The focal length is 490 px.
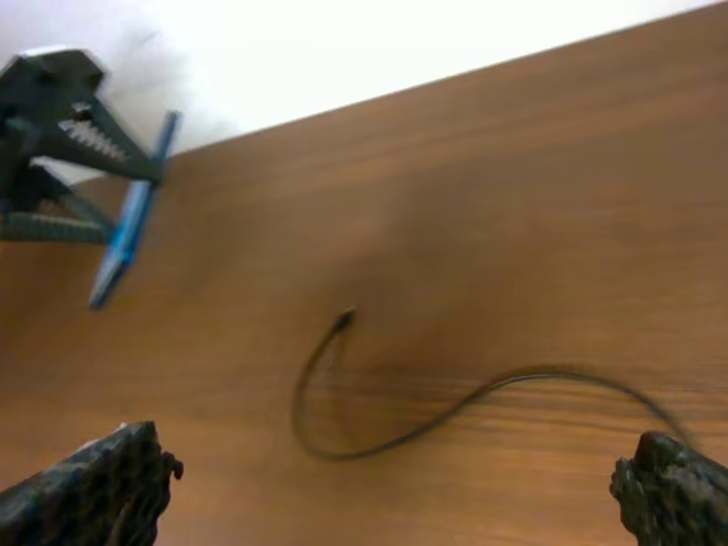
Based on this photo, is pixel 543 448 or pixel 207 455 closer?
pixel 543 448

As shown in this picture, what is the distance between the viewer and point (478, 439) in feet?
1.114

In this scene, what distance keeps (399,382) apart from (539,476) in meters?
0.128

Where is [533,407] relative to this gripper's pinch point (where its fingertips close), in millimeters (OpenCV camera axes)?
(111, 59, 238)

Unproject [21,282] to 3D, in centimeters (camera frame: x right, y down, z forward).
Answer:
(-55.0, 1.6, 83.2)

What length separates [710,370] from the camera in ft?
0.956

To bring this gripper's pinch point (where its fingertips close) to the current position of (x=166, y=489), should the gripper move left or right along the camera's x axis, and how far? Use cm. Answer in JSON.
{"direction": "left", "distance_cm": 4.6}

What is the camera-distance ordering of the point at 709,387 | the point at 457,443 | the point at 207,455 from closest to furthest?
the point at 709,387
the point at 457,443
the point at 207,455

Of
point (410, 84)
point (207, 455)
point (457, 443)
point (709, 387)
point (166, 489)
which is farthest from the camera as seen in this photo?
point (410, 84)

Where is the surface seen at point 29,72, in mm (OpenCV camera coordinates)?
(-201, -122, 310)

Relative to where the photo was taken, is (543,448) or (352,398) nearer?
(543,448)

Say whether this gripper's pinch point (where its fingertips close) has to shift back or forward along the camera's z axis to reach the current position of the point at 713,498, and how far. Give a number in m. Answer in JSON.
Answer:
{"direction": "back", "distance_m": 0.028}

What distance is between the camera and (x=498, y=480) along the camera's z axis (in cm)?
31.9

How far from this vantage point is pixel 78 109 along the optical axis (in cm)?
32.4

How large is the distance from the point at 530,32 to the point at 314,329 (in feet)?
1.292

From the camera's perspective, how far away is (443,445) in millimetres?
350

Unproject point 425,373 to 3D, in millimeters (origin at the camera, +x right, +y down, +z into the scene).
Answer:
(49, 80, 387)

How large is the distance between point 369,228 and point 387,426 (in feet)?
0.697

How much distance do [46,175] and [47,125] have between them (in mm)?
101

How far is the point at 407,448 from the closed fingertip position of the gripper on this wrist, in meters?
0.285

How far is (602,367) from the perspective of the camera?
324 mm

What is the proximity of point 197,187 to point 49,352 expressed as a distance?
0.957ft

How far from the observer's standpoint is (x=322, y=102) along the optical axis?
67.1 cm

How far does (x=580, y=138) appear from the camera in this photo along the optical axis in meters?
0.444

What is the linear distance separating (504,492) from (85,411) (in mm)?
471

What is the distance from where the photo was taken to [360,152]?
593 millimetres

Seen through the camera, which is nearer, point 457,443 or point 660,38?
point 457,443
